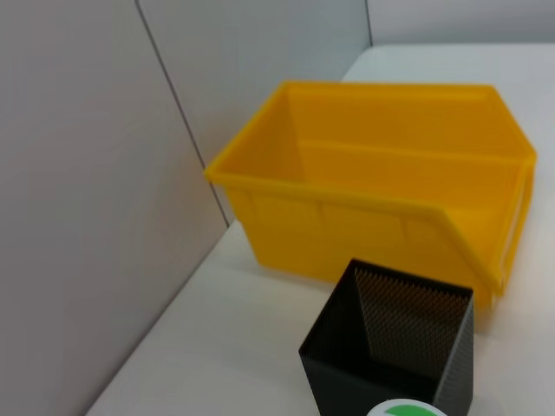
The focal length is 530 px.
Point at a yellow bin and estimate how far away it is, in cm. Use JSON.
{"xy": [408, 178], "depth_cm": 48.2}
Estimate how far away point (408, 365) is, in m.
0.364
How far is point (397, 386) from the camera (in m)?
0.366
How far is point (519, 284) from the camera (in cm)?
41.3
